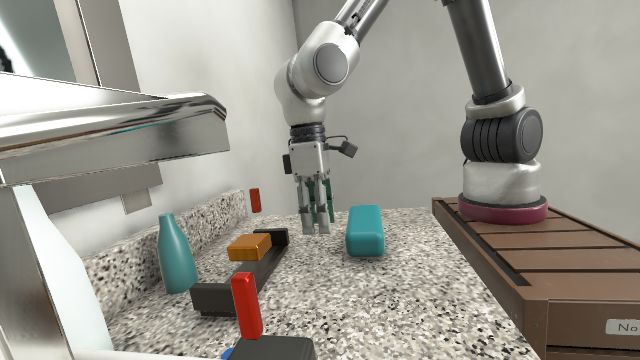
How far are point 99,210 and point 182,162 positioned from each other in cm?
22.0

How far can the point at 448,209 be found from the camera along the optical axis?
2.328ft

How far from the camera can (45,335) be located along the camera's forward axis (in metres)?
0.114

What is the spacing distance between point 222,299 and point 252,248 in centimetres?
9.5

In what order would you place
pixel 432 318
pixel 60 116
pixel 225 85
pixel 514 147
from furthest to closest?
1. pixel 225 85
2. pixel 514 147
3. pixel 432 318
4. pixel 60 116

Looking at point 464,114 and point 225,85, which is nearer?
point 225,85

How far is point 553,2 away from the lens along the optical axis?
4.861ft

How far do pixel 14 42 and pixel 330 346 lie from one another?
0.564 metres

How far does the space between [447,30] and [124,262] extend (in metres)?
2.025

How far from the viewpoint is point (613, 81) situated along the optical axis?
1504mm

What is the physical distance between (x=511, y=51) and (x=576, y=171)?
915mm

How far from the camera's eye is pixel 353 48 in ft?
1.104

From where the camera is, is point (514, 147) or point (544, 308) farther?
point (514, 147)

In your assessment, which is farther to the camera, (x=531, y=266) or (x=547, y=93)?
(x=547, y=93)

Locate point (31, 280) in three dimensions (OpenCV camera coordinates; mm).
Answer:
(-131, 46, 111)

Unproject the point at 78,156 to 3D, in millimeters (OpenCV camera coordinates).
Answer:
(-130, -13, 131)

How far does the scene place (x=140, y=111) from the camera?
0.546 feet

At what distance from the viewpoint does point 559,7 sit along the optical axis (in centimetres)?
148.1

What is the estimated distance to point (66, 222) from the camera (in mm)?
376

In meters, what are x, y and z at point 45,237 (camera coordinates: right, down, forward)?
(-0.298, 0.062, 0.265)

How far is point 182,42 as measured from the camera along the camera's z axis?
25.64 inches

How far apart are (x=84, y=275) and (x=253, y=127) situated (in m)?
0.794

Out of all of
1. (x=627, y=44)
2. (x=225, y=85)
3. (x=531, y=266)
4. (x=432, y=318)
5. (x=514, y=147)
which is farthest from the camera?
(x=627, y=44)
